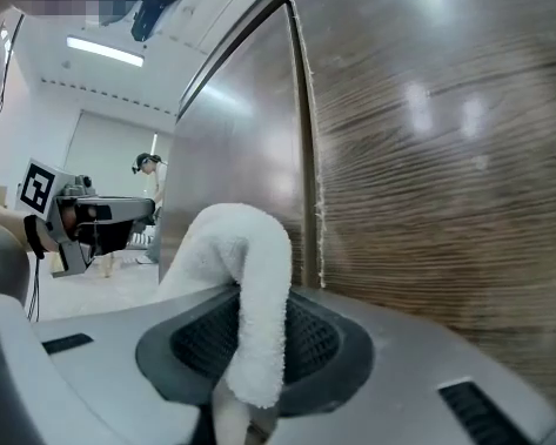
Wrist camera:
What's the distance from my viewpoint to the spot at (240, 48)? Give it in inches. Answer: 7.1
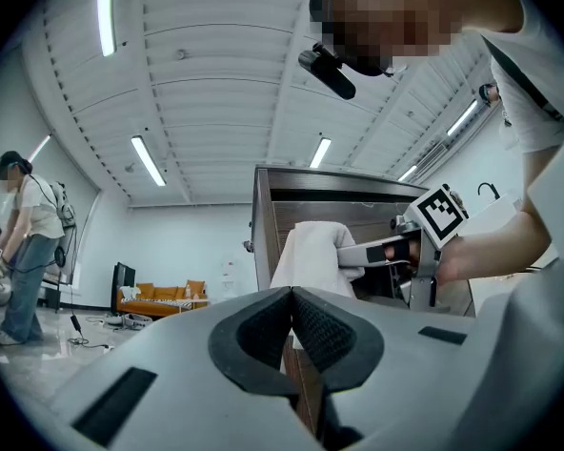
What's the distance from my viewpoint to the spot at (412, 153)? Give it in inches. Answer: 110.5
